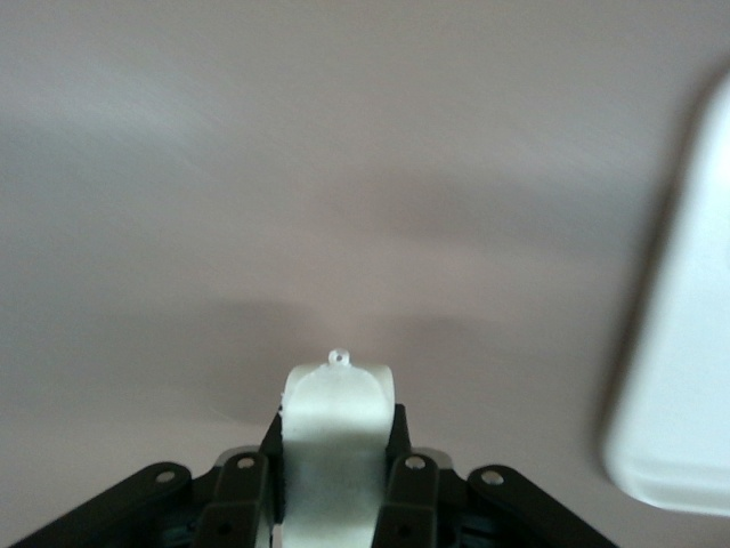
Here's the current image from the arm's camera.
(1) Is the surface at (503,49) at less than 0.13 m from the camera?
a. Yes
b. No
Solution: b
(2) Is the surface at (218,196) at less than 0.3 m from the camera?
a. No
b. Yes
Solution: b
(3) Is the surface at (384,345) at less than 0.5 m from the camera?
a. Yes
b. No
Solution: a
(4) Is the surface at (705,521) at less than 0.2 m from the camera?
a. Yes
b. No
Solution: b
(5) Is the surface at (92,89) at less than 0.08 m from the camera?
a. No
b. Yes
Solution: a
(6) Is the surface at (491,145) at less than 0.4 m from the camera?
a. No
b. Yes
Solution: b
